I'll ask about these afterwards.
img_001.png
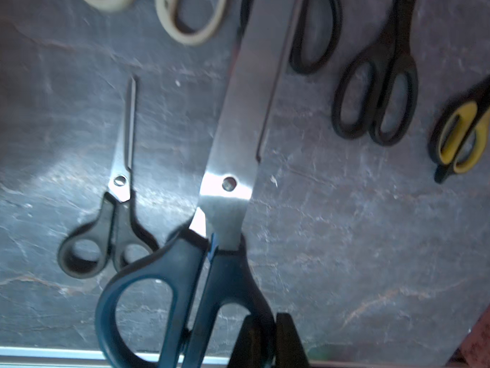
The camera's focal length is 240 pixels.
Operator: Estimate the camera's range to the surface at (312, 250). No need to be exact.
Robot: 9 inches.
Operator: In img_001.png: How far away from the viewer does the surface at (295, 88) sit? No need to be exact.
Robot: 7 inches.
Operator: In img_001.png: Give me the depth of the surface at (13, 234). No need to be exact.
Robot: 7 inches.
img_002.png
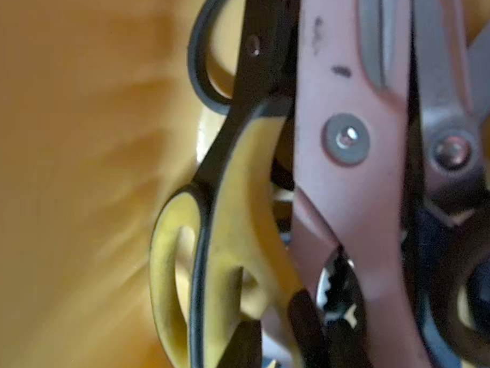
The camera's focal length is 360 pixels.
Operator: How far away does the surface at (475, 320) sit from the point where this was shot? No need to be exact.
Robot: 3 inches.
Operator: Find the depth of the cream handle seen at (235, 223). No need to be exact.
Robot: 4 inches.
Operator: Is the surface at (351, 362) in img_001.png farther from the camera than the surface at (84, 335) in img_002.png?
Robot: Yes.
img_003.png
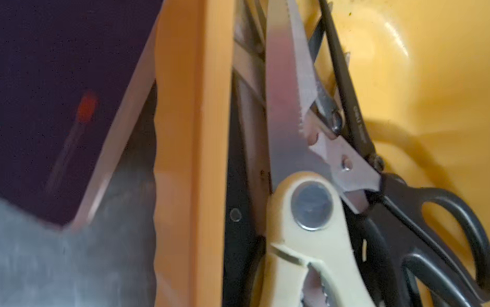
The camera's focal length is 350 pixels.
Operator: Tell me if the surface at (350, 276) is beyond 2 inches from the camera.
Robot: Yes.
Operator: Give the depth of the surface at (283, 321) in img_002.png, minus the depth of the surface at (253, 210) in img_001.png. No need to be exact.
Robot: -5 inches.
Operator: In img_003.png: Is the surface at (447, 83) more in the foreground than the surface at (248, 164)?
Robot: No.
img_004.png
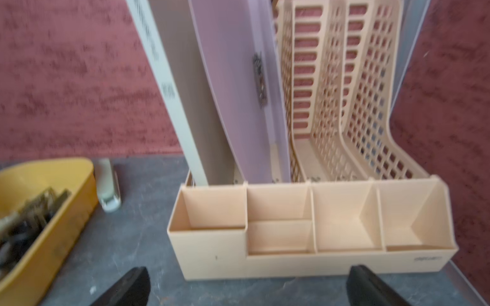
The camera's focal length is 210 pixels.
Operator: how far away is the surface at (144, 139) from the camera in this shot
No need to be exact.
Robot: 20 inches.
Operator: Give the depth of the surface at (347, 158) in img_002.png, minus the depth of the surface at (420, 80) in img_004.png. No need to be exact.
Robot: -12 inches.
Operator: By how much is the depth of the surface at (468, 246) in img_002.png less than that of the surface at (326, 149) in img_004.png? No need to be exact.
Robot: 14 inches.
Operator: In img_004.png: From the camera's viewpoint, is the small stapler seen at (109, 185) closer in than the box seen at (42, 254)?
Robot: No.
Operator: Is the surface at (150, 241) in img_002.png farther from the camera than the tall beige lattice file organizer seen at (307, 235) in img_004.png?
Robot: No.
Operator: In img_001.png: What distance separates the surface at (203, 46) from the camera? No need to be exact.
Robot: 6 inches.
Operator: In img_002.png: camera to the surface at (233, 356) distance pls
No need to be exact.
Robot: 3 inches.
